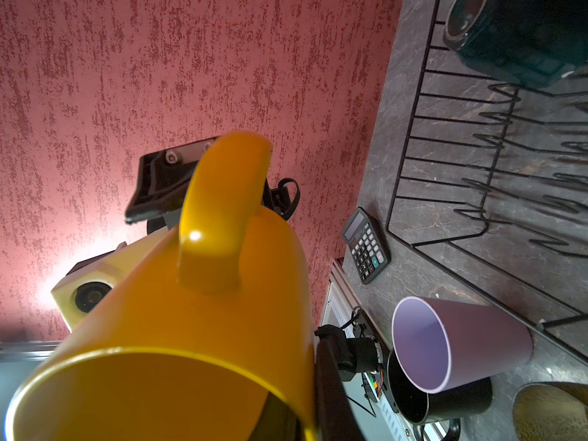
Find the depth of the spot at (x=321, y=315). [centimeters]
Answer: 89.7
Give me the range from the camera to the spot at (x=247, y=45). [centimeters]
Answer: 57.4
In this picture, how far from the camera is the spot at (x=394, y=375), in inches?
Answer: 14.0
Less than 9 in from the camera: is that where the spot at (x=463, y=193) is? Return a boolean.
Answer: False
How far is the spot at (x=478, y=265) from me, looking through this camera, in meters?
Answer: 0.333
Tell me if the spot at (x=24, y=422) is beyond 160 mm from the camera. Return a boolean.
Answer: False
